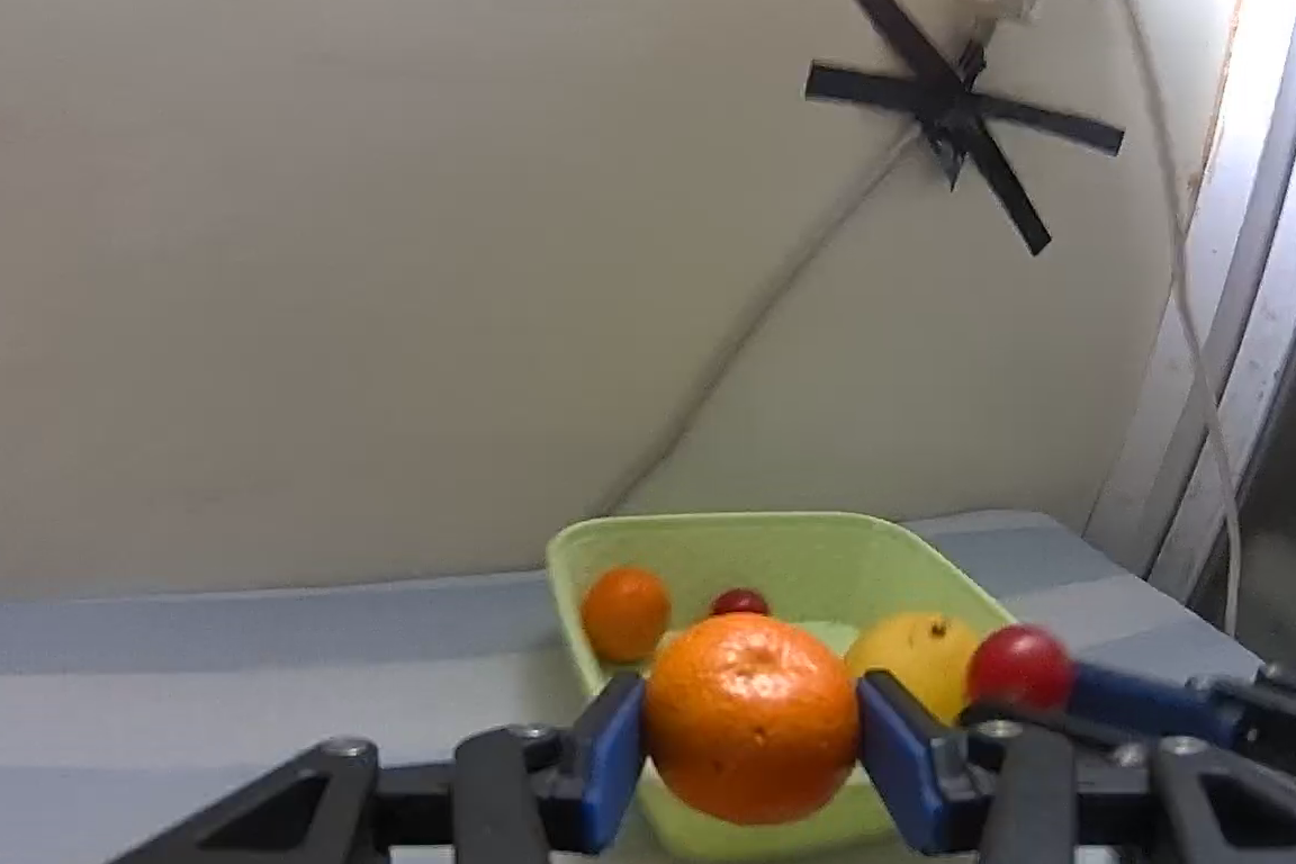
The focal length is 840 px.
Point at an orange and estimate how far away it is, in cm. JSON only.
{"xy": [746, 700], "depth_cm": 13.3}
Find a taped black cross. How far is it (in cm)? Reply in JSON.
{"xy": [941, 96], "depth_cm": 37.8}
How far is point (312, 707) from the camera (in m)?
0.28
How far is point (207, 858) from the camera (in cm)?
6.0
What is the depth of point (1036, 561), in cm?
49.6
